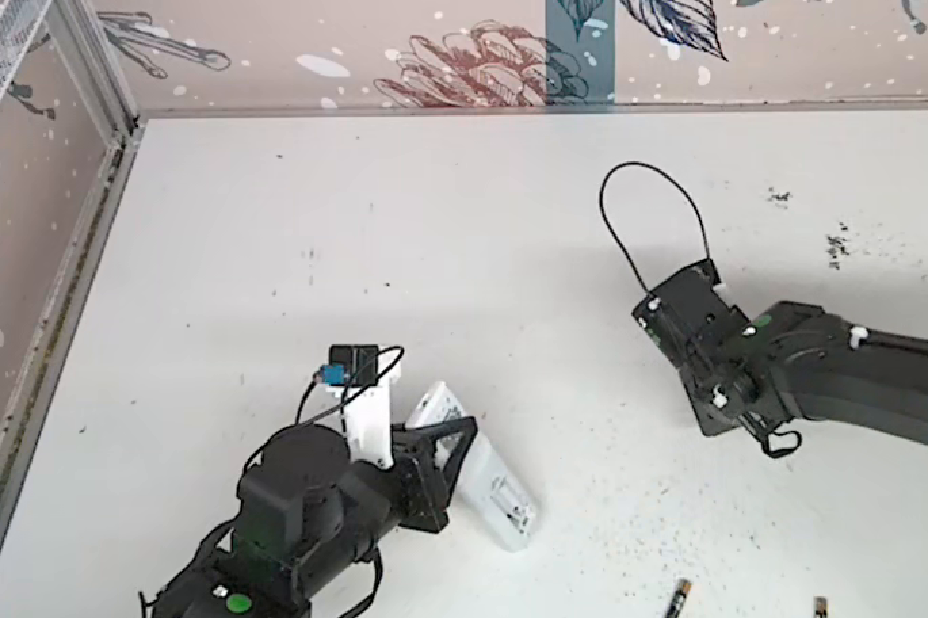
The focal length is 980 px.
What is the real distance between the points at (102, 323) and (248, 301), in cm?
16.0
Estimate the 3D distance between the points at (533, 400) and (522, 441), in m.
0.05
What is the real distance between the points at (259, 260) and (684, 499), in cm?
53.3
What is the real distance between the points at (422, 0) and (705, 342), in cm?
60.7
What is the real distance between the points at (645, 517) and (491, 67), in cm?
59.9
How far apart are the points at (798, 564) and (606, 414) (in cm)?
22.1
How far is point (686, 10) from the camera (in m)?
1.20
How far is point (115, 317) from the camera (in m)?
1.07
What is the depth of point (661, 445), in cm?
95.4
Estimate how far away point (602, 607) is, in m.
0.85
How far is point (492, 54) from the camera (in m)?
1.25
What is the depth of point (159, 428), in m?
0.98
